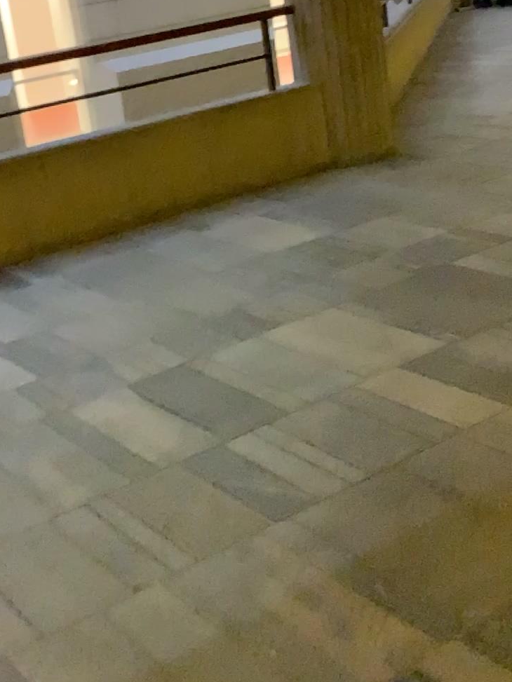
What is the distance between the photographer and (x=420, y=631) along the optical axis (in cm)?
229

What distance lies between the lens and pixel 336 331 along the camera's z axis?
3.88 meters

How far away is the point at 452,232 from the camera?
15.6 ft

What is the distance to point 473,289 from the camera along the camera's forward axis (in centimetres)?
409

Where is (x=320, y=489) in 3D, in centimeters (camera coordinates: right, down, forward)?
(16, 37, 288)

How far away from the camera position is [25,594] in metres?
2.59

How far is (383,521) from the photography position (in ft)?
8.84

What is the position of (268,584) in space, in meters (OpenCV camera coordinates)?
(0.02, 0.53, 2.52)

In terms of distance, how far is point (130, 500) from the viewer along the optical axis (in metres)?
2.95

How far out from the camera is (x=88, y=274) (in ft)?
16.1

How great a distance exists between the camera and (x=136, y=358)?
3914 millimetres

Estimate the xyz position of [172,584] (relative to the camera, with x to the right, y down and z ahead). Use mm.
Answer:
(-185, 537, 2568)
